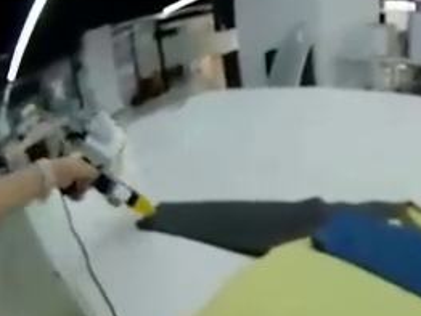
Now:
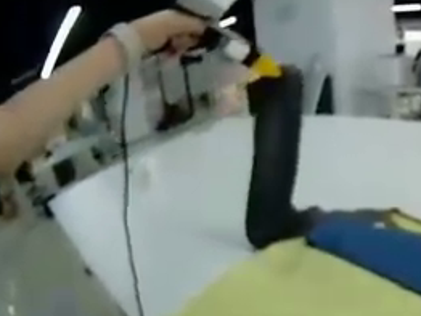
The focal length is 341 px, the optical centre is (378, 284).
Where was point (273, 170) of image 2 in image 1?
moved
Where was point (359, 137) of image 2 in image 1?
[351, 112]
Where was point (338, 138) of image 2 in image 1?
[329, 114]
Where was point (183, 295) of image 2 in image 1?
out of view
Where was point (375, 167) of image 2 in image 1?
[375, 148]
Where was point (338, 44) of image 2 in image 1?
[321, 13]
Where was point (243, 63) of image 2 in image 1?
moved
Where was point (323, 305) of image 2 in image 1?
out of view
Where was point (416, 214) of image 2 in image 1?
out of view
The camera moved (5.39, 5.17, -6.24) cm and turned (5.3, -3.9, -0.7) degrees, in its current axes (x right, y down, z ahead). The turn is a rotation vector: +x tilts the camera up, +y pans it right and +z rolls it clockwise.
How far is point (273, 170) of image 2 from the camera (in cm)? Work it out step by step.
In image 1: it moved, so can't triangulate
Depth by eye ≈ 45.1 cm
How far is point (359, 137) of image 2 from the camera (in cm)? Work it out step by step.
In image 1: (351, 112)
Lens distortion: too large to triangulate
Depth by eye ≈ 106.3 cm
